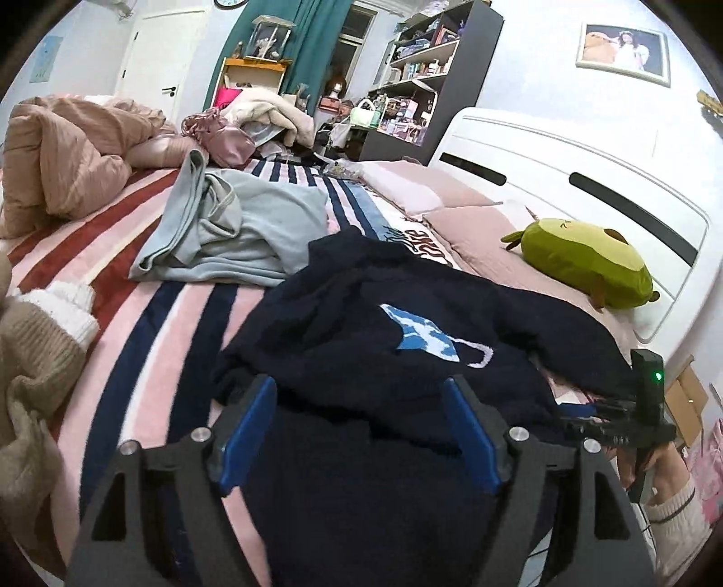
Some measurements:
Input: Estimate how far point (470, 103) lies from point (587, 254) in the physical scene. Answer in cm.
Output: 140.7 centimetres
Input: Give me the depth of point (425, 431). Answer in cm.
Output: 21.4 centimetres
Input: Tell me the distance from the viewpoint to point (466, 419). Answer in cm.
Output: 8.6 centimetres
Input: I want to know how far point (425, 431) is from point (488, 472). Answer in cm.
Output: 16.4 centimetres
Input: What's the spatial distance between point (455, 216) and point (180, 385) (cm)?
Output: 79.7 centimetres
